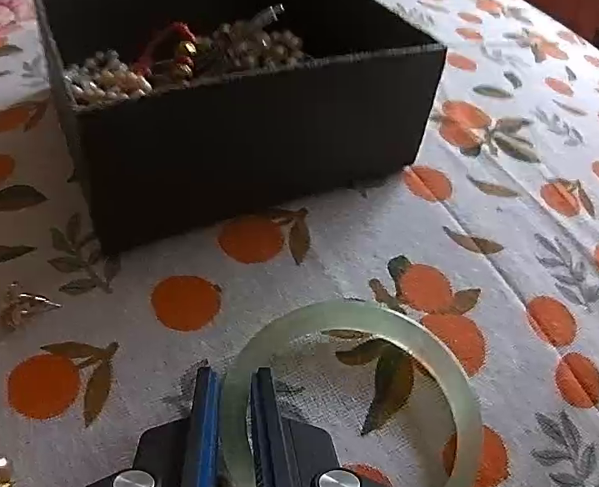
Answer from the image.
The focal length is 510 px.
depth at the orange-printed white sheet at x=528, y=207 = 20.3cm
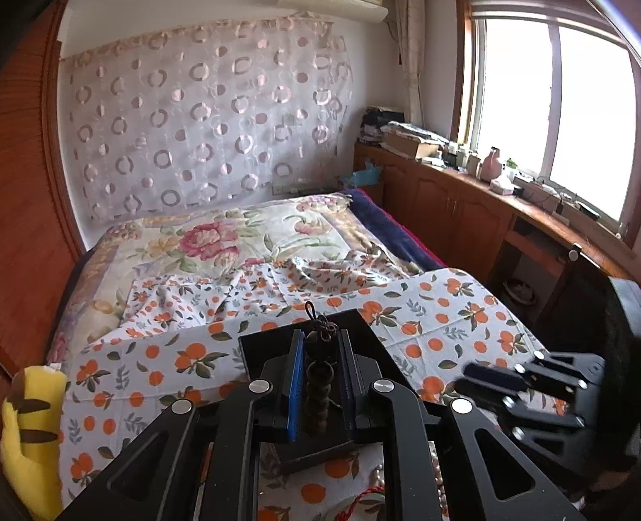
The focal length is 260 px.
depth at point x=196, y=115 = 147.0cm
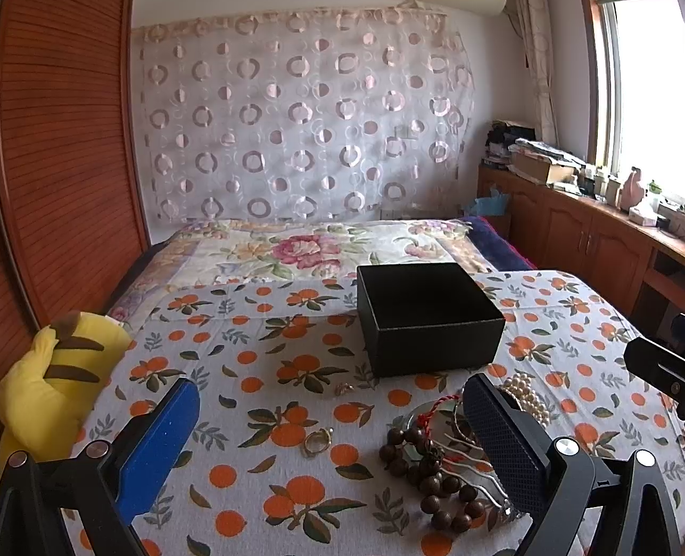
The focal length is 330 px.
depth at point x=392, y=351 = 27.9cm
